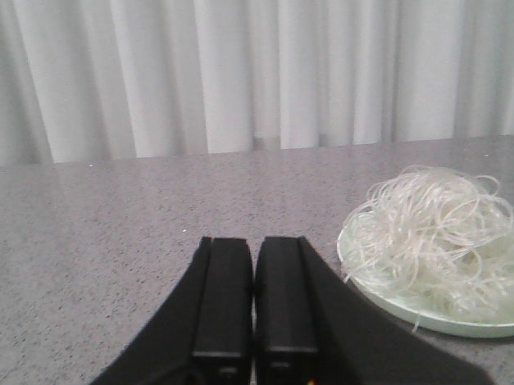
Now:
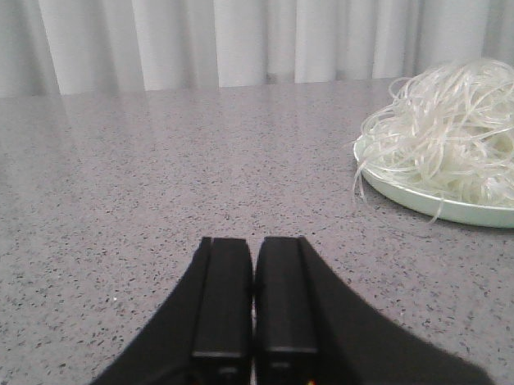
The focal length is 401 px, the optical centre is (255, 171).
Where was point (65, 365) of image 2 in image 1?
out of view
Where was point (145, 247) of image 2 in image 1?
hidden
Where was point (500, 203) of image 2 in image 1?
[469, 318]
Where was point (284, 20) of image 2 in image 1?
[269, 90]
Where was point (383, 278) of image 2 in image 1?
out of view
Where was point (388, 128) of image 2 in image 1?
[368, 232]
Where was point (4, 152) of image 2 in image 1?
[3, 239]
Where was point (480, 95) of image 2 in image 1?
[448, 210]
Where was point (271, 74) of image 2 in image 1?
[258, 138]
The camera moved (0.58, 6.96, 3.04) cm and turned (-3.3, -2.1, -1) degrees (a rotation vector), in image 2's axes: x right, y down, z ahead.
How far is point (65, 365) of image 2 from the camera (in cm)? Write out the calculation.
Same point in image 1: out of view, so can't triangulate
Depth by eye ≈ 18.9 cm
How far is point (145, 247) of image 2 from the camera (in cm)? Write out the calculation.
Same point in image 1: hidden, so can't triangulate
Depth by eye ≈ 27.2 cm
